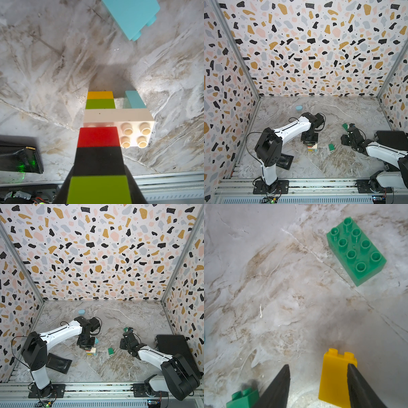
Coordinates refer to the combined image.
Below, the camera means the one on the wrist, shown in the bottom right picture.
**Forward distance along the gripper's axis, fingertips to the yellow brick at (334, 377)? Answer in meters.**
Approximately 0.005 meters.

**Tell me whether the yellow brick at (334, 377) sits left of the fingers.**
No.

